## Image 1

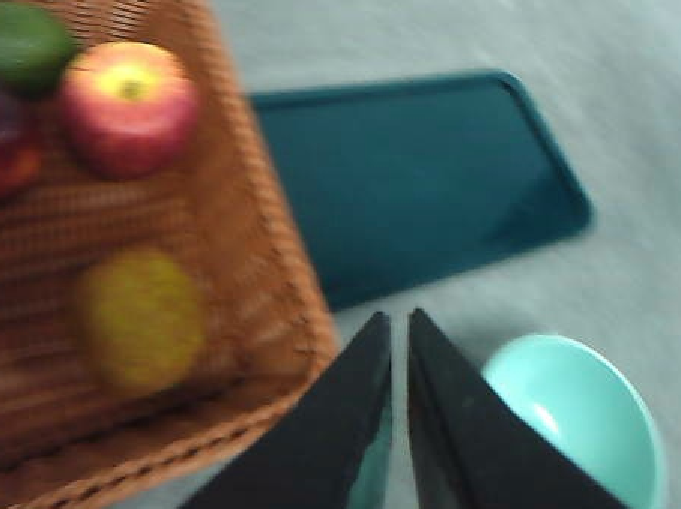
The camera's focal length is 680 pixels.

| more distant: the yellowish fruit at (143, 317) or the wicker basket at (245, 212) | the wicker basket |
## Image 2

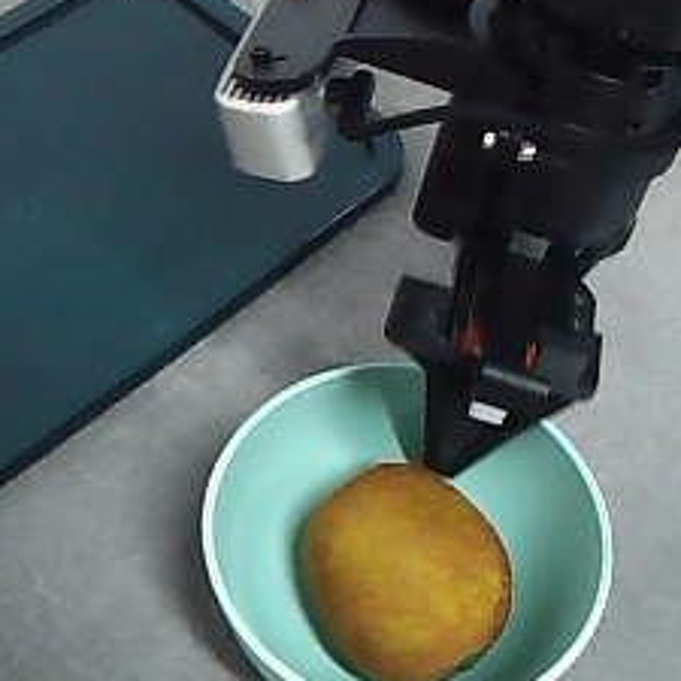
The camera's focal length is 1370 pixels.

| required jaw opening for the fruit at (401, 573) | 6.1cm |
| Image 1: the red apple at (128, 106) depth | 35.1cm |
